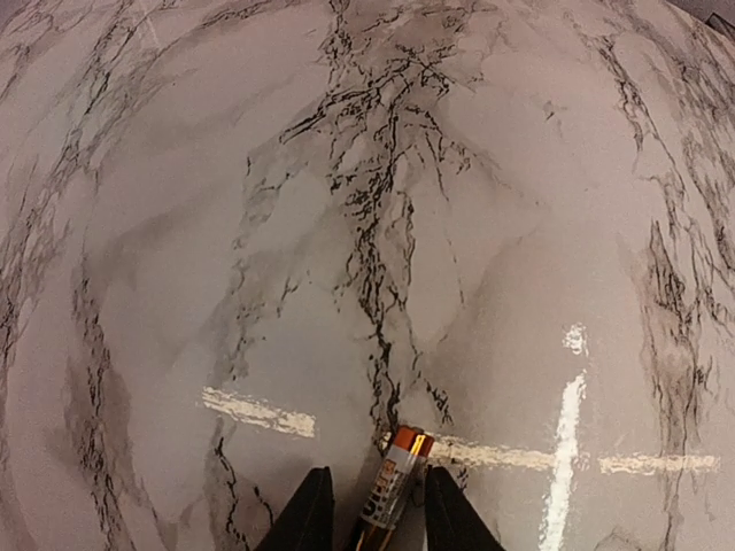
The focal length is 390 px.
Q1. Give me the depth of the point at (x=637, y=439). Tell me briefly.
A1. Depth: 0.104 m.

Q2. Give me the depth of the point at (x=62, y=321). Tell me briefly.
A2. Depth: 0.106 m.

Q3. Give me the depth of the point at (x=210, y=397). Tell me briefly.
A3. Depth: 0.103 m.

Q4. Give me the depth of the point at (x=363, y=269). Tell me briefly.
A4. Depth: 0.119 m.

